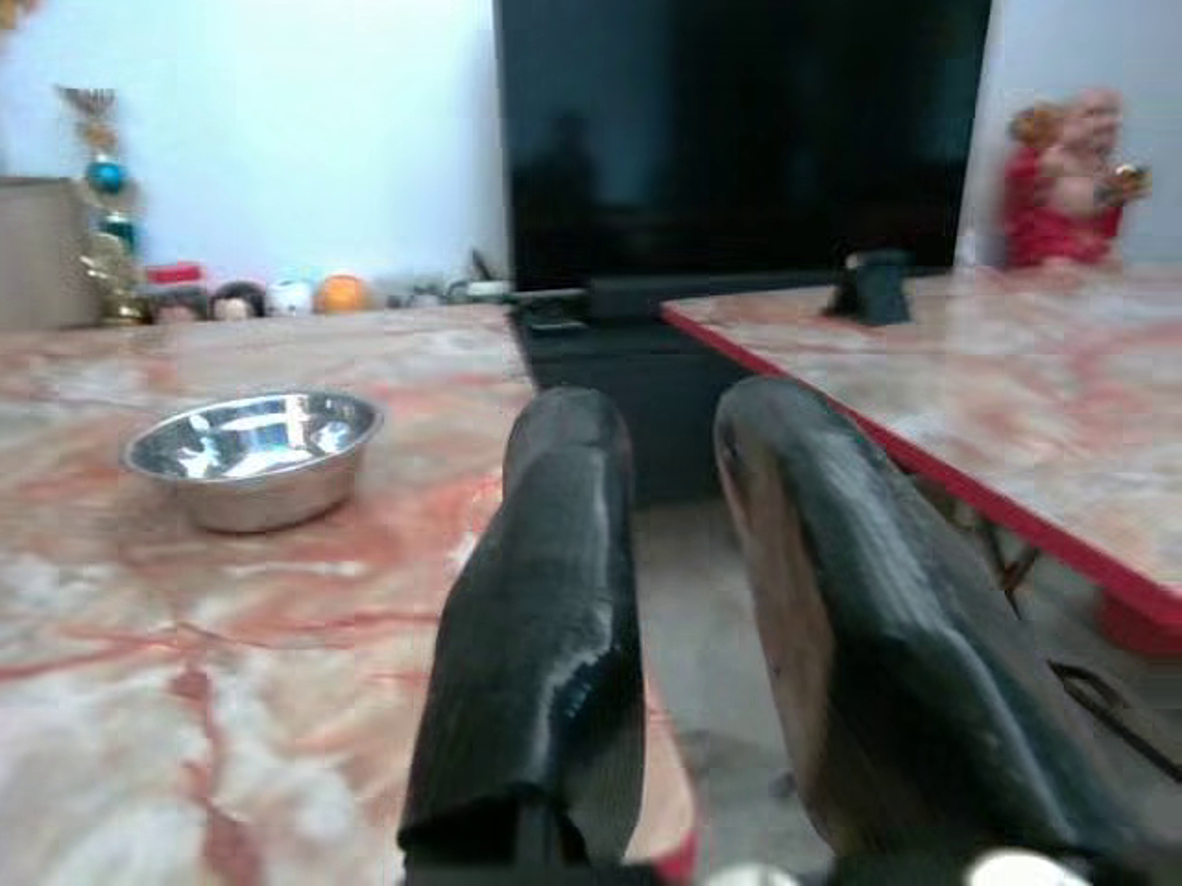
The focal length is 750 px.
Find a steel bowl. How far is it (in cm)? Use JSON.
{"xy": [252, 453], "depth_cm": 46.1}
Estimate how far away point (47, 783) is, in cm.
24.5
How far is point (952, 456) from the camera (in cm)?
48.2
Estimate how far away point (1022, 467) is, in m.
0.453
